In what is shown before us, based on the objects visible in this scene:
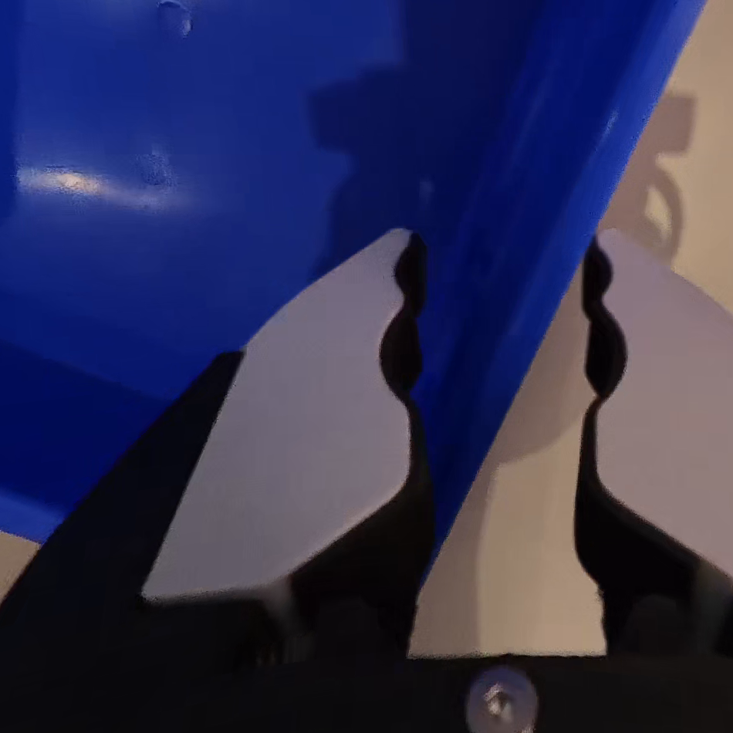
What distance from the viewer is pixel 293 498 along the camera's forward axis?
7.9cm

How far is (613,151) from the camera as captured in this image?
0.09 metres

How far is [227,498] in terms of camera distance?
0.08 meters

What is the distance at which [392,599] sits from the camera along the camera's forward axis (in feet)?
0.27

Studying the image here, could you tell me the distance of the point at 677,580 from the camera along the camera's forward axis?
6.4 cm

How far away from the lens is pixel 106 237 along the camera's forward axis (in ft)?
0.71

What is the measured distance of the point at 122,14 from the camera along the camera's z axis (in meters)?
0.18

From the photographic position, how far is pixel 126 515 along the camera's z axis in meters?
0.08

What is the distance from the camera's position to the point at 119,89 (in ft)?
0.62
